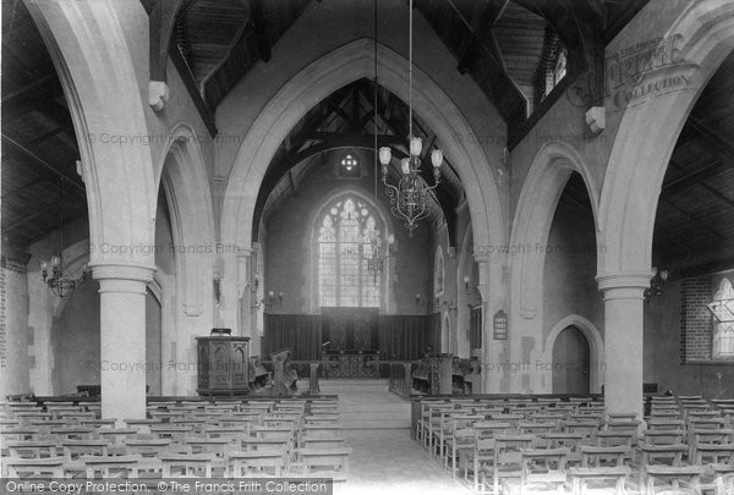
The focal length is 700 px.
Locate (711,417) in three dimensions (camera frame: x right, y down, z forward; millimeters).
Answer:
(4134, 2041, 8406)

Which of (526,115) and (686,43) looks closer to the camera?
(686,43)

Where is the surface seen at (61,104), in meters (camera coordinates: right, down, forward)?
(-4.81, -2.25, 11.02)

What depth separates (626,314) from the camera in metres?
9.80

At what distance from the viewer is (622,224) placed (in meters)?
9.89

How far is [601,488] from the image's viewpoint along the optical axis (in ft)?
17.3

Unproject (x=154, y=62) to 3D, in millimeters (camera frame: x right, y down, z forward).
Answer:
(-2937, -2556, 9688)

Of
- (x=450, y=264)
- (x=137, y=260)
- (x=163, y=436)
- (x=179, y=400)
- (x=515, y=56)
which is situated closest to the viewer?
(x=163, y=436)

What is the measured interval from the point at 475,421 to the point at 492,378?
22.9ft

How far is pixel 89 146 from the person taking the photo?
880cm

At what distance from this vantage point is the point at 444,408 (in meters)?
9.41

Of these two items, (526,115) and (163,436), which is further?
(526,115)

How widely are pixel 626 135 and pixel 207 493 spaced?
7560mm

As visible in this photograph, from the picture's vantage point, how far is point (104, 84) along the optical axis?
849 centimetres

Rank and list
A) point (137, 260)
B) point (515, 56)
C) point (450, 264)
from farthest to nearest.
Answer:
point (450, 264) → point (515, 56) → point (137, 260)

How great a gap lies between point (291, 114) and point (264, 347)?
39.2 ft

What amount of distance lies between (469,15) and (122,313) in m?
8.95

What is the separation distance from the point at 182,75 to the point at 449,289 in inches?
510

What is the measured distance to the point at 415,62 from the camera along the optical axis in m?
15.7

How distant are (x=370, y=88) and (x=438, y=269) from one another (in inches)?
310

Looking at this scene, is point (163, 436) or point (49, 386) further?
point (49, 386)

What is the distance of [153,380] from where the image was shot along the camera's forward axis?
15859 millimetres

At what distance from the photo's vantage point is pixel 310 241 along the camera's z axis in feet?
86.9
